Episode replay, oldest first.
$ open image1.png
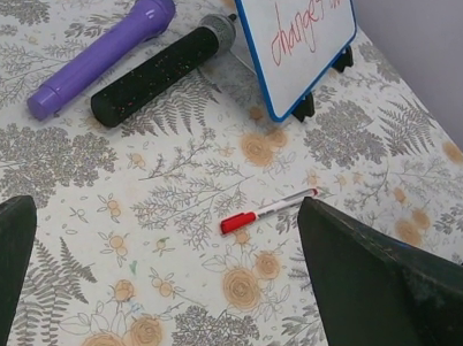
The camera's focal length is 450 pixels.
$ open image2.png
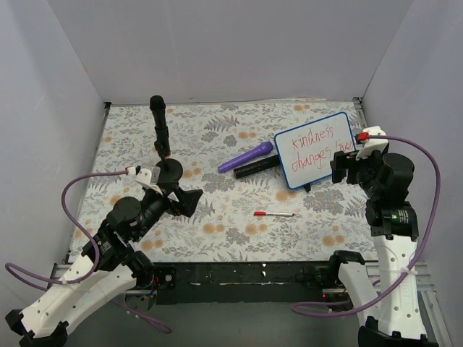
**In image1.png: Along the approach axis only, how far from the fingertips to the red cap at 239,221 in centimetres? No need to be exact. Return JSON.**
{"answer_cm": 16}

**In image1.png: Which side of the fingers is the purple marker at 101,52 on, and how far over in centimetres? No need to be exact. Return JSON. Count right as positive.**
{"right_cm": -7}

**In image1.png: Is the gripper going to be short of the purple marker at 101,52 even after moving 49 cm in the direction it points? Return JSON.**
{"answer": false}

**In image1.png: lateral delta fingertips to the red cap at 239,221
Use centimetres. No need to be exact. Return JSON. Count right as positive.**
{"right_cm": 7}

